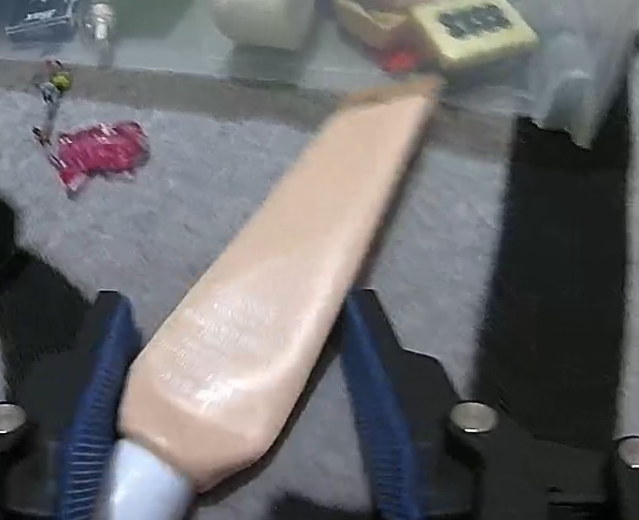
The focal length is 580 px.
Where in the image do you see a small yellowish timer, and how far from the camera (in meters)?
(476, 27), 0.141 meters

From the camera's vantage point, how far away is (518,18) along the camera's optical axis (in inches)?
5.31

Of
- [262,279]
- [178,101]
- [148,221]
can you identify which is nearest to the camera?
[262,279]

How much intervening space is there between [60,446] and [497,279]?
10.3cm

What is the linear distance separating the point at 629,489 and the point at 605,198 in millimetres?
102

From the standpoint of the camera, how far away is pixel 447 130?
0.164 metres

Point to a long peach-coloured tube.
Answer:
(290, 283)

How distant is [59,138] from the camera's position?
0.161 metres

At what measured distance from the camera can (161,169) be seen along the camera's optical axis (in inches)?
6.11

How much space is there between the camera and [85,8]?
15.9 centimetres

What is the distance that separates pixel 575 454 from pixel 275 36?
133mm

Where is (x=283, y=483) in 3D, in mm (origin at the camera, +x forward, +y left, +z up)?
(110, 6, -45)

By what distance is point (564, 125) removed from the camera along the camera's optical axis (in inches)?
6.41

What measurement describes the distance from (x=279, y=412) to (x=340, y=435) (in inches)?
0.64

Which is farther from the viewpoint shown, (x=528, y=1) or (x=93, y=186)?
(x=93, y=186)

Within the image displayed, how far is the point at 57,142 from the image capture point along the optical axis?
161 mm

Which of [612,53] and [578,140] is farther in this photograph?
[578,140]

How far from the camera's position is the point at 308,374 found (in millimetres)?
113

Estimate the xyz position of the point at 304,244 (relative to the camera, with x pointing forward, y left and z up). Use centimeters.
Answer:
(12.5, 0.3, 0.3)
